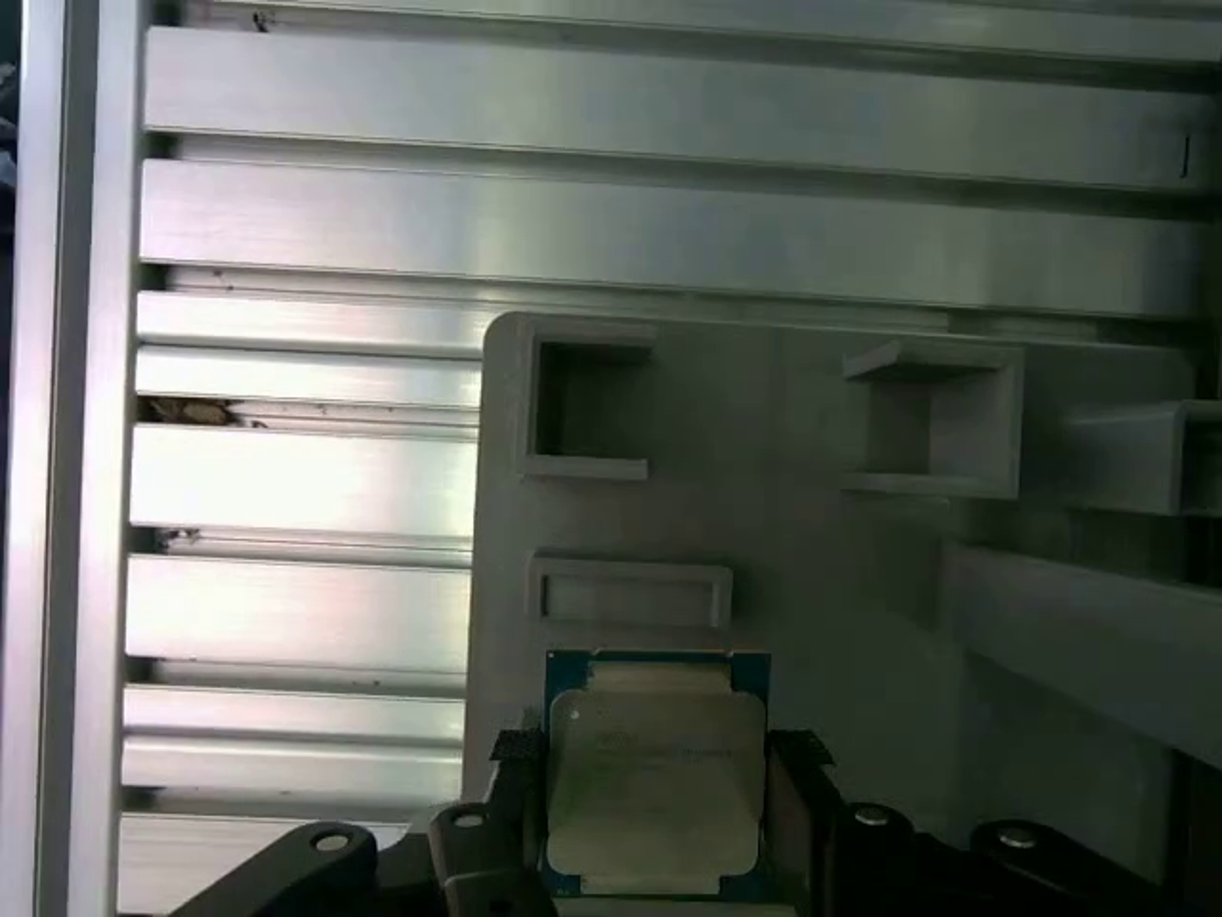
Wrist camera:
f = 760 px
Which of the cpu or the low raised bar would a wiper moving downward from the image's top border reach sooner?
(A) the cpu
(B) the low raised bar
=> (B)
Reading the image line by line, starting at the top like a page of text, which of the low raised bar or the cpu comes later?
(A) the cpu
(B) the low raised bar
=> (A)
